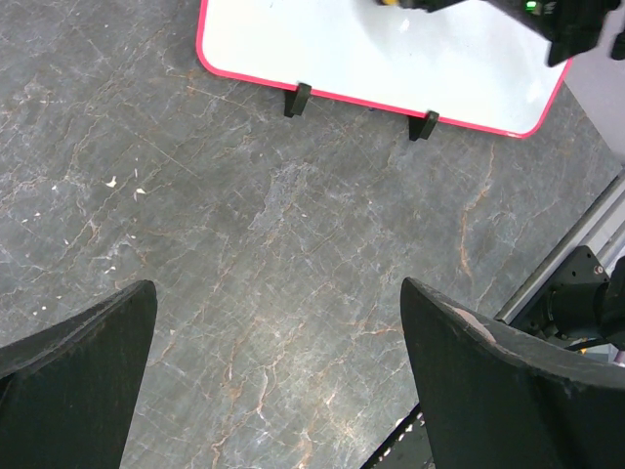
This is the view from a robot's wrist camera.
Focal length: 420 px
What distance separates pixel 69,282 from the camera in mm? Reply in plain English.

About 334 millimetres from the camera.

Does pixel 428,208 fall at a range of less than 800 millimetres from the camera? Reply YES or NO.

YES

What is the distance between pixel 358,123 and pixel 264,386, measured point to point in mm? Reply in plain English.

They're about 295 millimetres apart.

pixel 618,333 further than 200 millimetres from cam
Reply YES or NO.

YES

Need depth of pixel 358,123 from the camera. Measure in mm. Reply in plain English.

Looks like 477 millimetres.

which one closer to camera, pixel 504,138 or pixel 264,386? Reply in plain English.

Pixel 264,386, I think.

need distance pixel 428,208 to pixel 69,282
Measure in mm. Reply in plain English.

About 374 millimetres, straight-line.

